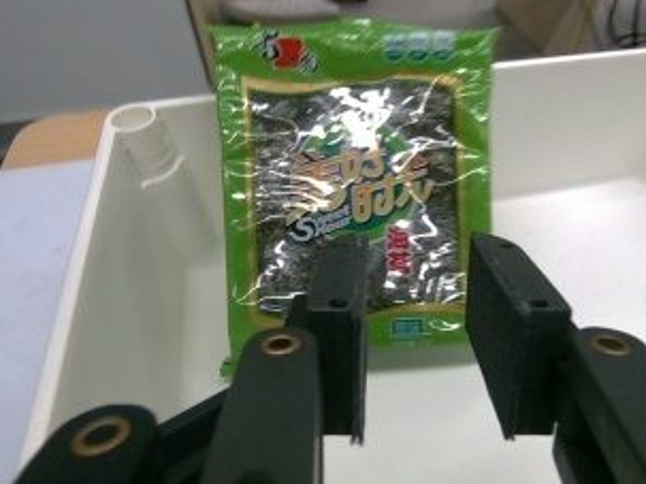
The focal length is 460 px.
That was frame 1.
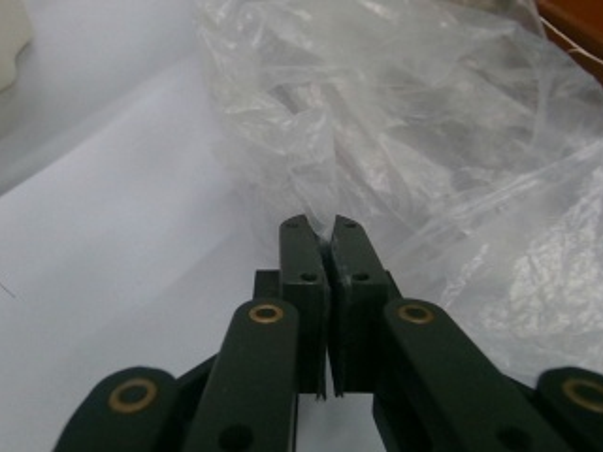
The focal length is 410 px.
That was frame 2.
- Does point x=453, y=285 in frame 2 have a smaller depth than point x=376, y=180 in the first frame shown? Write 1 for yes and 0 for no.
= 1
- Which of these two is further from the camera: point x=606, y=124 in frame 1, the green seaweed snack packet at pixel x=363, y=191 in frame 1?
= point x=606, y=124 in frame 1
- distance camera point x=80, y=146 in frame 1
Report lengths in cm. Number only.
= 35.0
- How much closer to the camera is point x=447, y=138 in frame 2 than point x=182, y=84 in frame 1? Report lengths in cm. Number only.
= 121.2
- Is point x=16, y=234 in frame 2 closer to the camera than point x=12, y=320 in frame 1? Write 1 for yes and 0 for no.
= 1
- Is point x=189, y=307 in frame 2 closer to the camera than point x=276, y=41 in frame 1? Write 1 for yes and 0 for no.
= 1
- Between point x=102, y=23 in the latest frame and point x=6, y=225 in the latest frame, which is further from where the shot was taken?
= point x=102, y=23 in the latest frame
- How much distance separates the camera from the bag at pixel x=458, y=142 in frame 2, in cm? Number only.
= 12.8
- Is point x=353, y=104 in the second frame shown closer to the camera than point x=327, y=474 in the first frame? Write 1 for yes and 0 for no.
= 1
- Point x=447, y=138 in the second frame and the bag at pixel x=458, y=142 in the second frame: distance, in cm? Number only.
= 0.4
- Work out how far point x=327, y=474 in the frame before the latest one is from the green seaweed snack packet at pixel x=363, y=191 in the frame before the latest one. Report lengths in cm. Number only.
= 10.7
